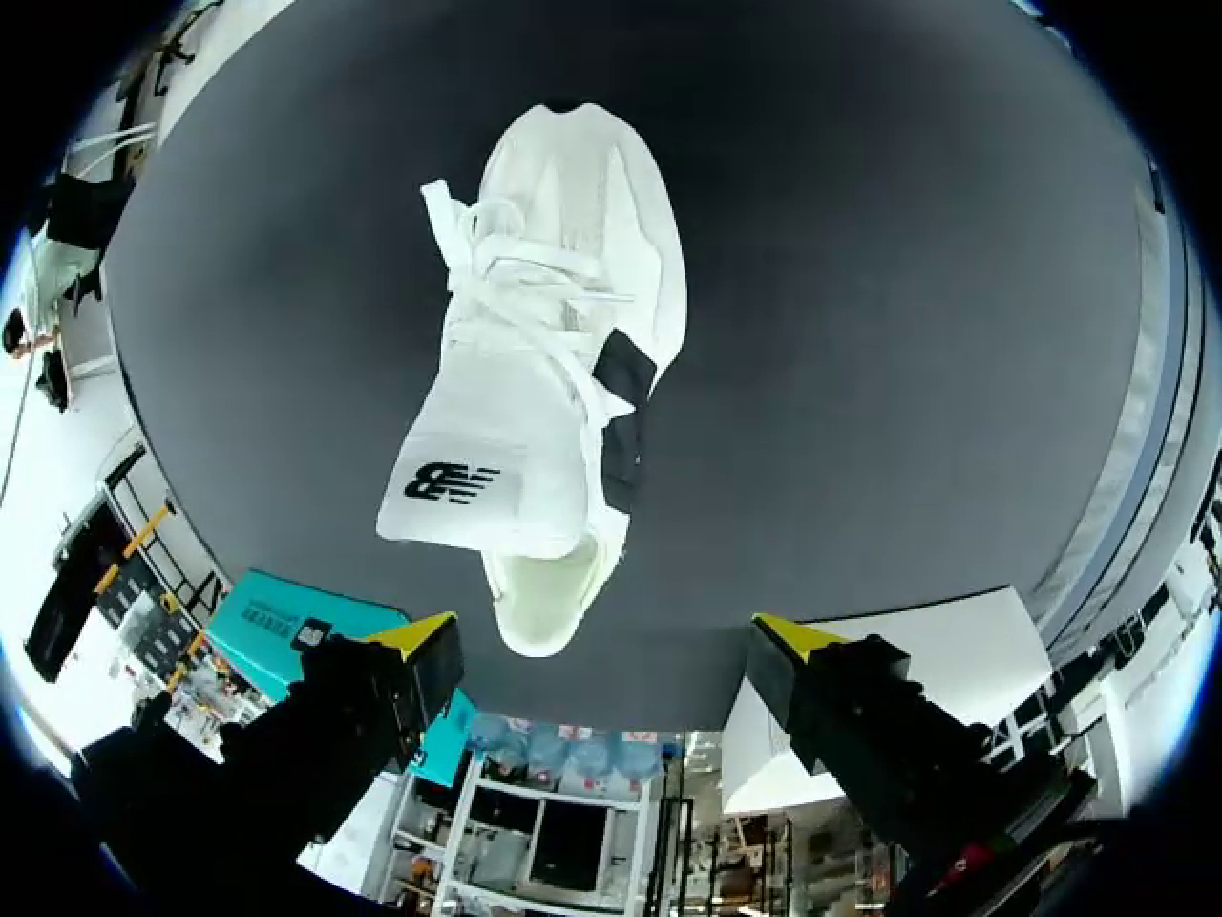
**Toward the tongue in the image: is the shoe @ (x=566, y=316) moved up or down? Return JSON.**
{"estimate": "down"}

**Would you say the tongue is wider than 71 millimeters? Return JSON.**
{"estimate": false}

